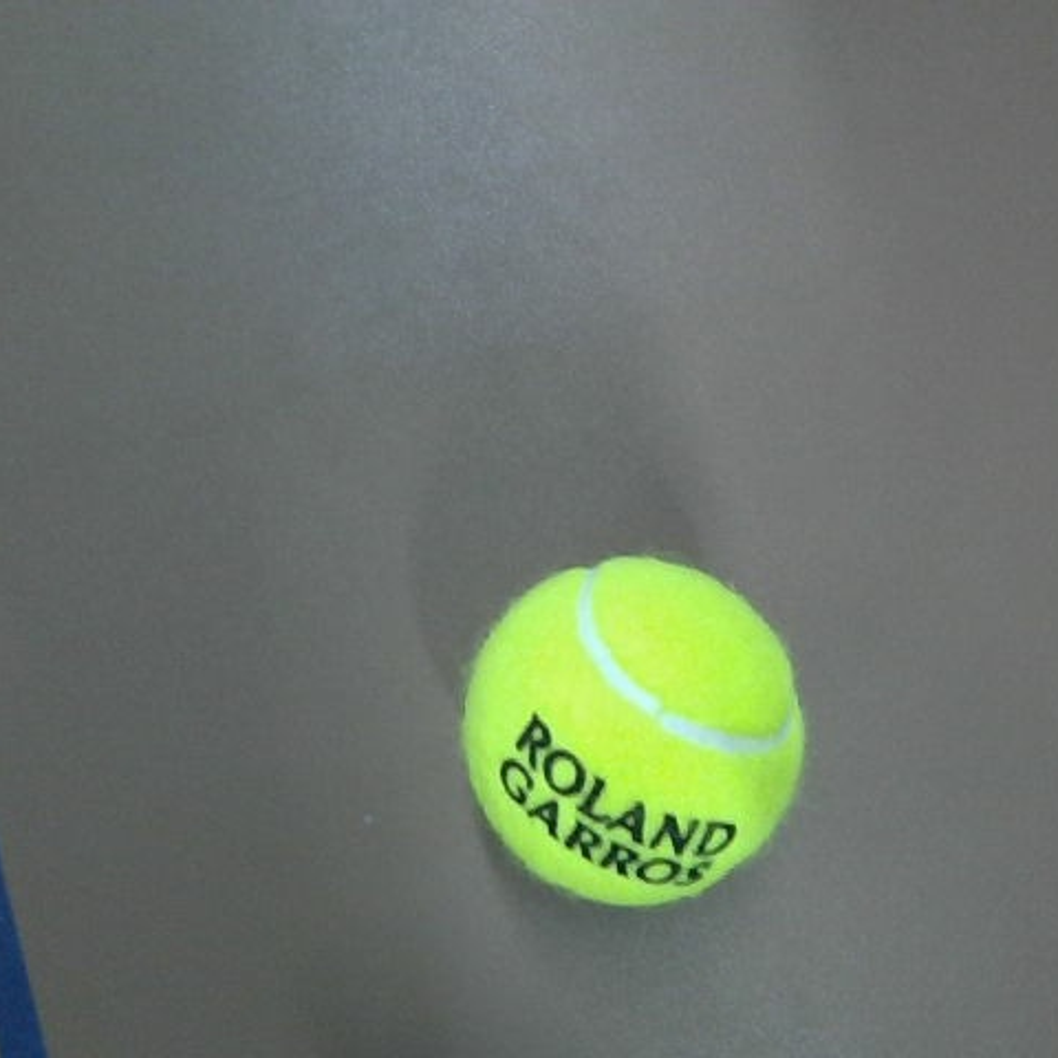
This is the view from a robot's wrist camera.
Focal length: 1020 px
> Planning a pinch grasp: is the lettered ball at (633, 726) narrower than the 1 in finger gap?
No.
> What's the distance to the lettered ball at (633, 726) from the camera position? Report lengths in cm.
Approximately 18.1 cm.
